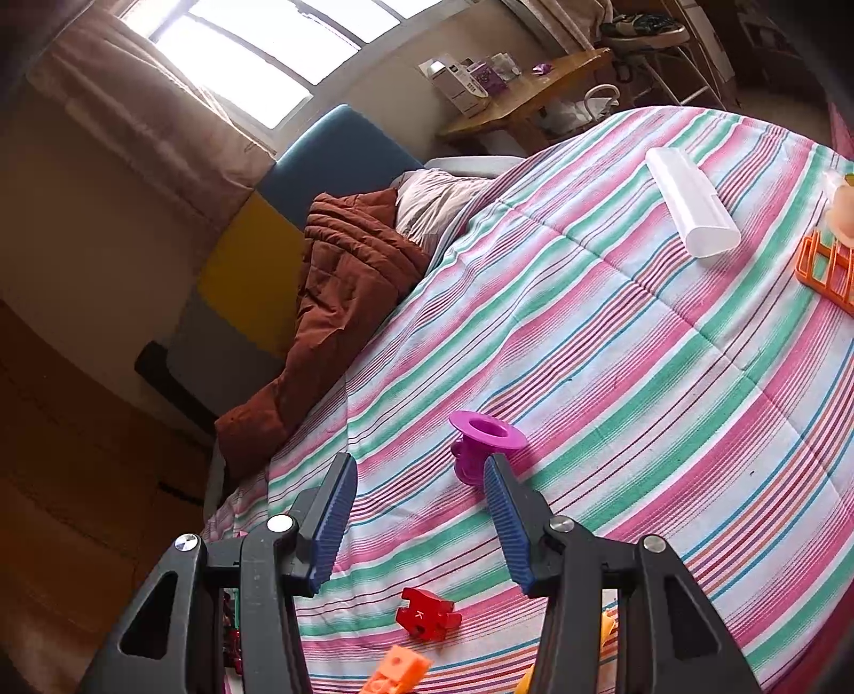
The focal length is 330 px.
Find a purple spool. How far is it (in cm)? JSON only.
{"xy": [481, 443], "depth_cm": 20.4}
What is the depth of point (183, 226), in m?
0.876
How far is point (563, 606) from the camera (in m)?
0.050
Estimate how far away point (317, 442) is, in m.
0.427
